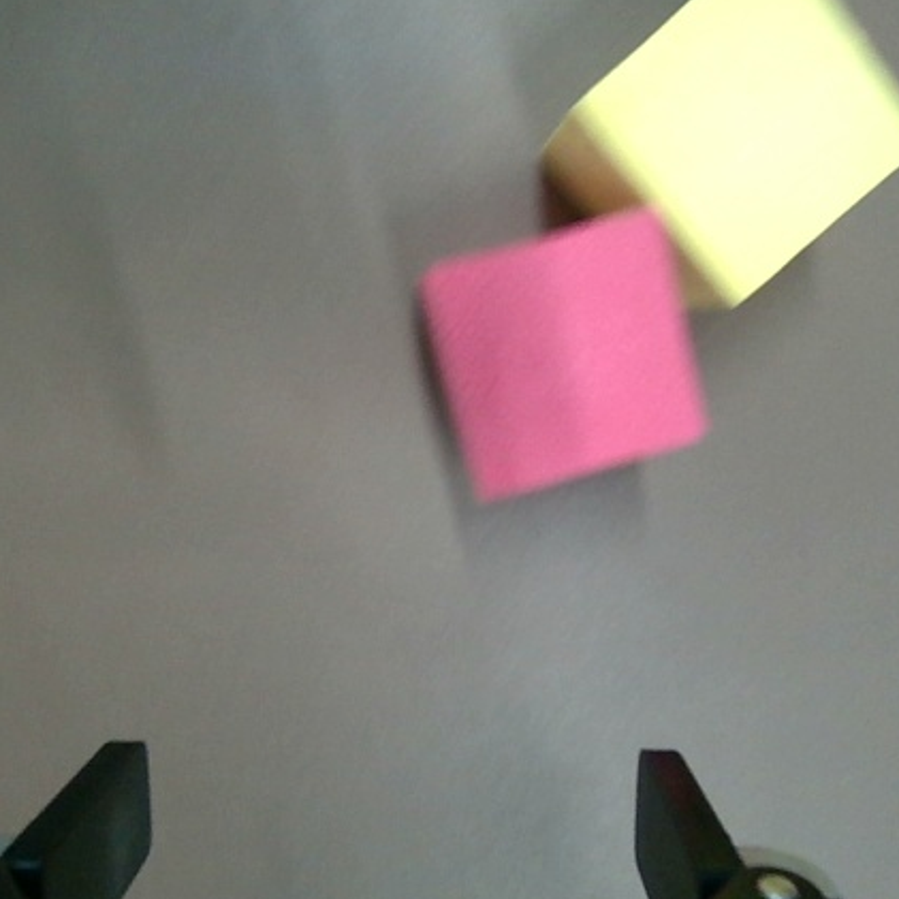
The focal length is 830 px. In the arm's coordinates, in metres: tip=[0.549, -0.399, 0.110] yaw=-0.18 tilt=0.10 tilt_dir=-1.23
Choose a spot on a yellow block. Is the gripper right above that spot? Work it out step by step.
Yellow block: pixel (754, 118)
Spot straight below the gripper: (397, 602)
Gap right in the image ≈ 0.090 m
Gap up in the image ≈ 0.139 m
Image right, in the arm's axes = (cos(yaw), sin(yaw)) = (cos(-0.18), sin(-0.18)) = (0.984, -0.179)
Image up, in the arm's axes = (-sin(yaw), cos(yaw)) = (0.179, 0.984)
Move = gap right × image right + gap up × image up = 0.090 × (0.984, -0.179) + 0.139 × (0.179, 0.984) = (0.113, 0.121) m
Target = tip + move = (0.549, -0.399) + (0.113, 0.121) = (0.662, -0.278) m
Distance to move = √(0.113² + 0.121²) = 0.166 m
Lined up (within 0.02 m)? 0.166 ≥ 0.02, so no
